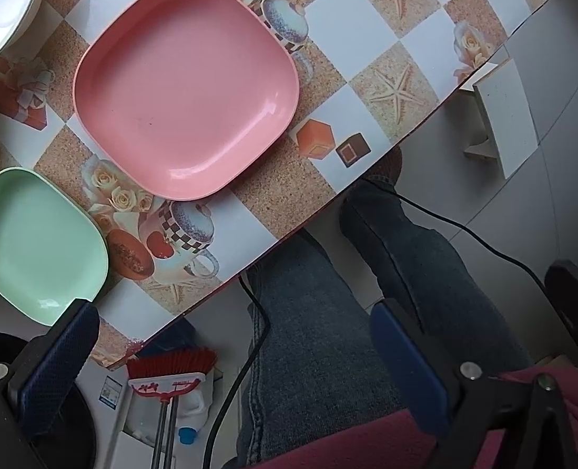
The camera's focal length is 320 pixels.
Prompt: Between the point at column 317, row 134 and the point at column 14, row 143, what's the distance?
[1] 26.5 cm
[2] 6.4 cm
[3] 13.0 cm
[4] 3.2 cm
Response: [1]

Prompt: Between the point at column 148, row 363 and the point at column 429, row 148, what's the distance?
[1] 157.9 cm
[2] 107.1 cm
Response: [2]

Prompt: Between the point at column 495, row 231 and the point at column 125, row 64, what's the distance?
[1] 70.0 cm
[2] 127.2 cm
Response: [2]

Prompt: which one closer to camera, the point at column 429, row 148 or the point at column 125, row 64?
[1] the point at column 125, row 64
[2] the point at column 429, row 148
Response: [1]

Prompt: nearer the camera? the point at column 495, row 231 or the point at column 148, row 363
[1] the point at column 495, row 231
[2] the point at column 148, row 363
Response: [2]

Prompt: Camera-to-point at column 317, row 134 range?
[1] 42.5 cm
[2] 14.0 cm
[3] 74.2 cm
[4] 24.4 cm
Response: [4]

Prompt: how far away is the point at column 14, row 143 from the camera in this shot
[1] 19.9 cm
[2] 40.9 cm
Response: [1]

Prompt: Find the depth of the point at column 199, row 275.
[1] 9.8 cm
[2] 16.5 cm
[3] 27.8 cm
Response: [3]

